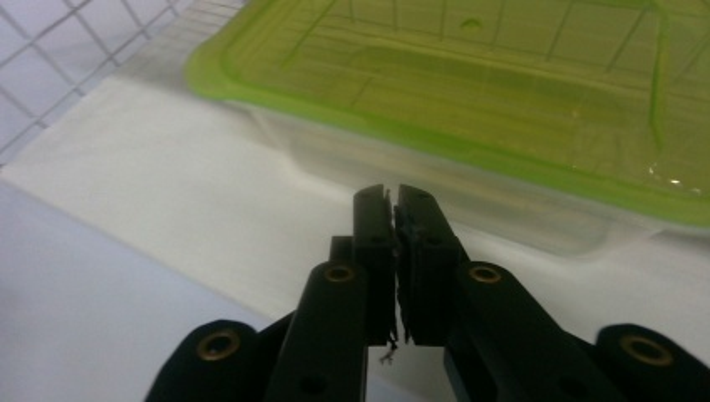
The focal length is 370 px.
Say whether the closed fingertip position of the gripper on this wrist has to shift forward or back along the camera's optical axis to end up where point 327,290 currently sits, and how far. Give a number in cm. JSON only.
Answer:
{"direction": "back", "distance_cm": 4.6}

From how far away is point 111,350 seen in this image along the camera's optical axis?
0.433 ft

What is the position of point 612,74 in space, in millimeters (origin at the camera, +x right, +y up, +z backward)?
(115, 56, -161)

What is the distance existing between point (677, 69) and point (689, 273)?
3.73 inches

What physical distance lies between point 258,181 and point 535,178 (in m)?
0.105

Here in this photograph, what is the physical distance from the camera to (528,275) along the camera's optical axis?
0.118m

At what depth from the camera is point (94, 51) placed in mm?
236

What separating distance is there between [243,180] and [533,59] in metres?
0.144

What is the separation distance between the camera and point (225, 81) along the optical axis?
0.351 ft

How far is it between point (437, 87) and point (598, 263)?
0.099 meters

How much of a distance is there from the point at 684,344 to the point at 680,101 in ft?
0.337

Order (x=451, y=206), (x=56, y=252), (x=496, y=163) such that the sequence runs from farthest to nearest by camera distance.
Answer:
(x=56, y=252), (x=451, y=206), (x=496, y=163)

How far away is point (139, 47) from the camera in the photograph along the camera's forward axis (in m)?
0.209

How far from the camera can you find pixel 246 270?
12.9cm

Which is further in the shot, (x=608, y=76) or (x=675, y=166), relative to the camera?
(x=608, y=76)

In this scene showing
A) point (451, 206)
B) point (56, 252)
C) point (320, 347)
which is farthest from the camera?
point (56, 252)

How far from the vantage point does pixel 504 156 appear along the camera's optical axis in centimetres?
8.5

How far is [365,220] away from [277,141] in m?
0.088

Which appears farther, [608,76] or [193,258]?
[608,76]

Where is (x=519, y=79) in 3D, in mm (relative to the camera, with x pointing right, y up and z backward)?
(76, 56, -167)

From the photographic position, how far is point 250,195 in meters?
0.146

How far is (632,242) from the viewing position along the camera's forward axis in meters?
0.120

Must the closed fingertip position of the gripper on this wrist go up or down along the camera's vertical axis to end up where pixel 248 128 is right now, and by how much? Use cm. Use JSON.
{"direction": "up", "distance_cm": 4.0}

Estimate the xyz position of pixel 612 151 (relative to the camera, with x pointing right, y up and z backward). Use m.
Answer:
(0.101, 0.019, -0.142)

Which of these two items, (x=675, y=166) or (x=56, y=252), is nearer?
(x=675, y=166)

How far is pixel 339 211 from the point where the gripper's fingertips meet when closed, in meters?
0.030

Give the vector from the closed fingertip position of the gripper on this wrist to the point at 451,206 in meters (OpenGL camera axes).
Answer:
(0.027, 0.004, -0.021)
